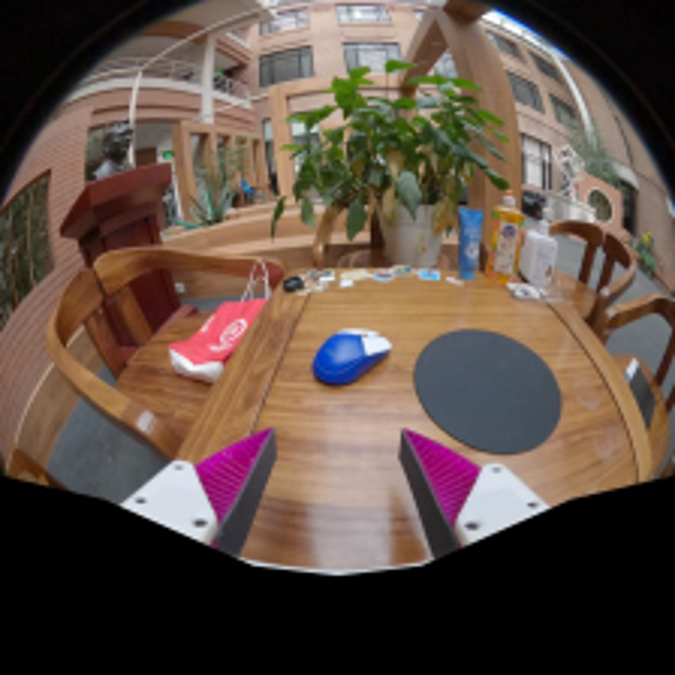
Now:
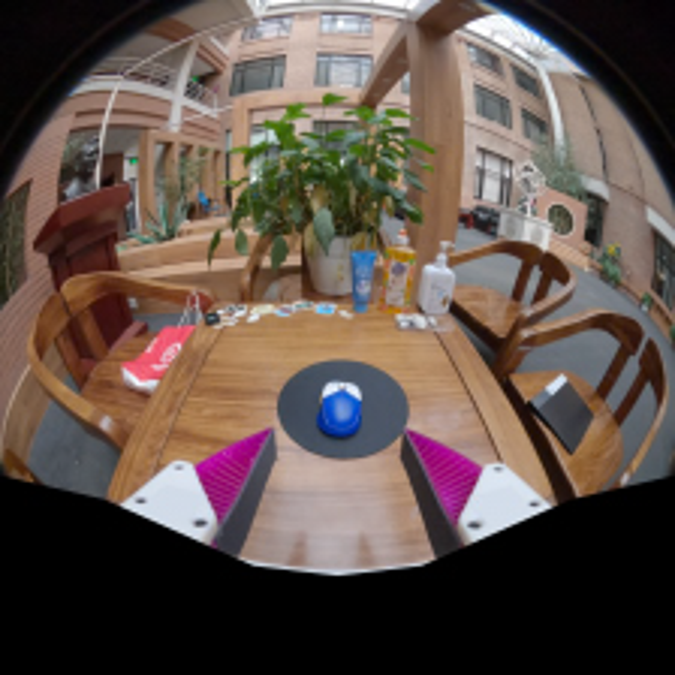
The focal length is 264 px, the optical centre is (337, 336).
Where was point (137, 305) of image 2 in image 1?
[184, 290]
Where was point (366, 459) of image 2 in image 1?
[535, 449]
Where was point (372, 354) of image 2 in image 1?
[500, 323]
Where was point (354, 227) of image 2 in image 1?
[433, 195]
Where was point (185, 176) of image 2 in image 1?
[226, 164]
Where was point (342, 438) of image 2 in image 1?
[506, 426]
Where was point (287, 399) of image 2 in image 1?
[425, 378]
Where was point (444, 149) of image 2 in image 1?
[501, 126]
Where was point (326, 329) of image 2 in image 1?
[440, 296]
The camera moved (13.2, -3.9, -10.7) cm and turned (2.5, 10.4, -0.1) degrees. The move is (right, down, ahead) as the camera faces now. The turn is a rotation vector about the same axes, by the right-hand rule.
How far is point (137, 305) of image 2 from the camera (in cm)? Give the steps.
Same point in image 1: (184, 290)
Lens distortion: too large to triangulate
Depth by eye ≈ 172.3 cm
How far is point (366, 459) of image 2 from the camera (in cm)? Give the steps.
Same point in image 1: (535, 449)
Lens distortion: too large to triangulate
Depth by eye ≈ 33.5 cm
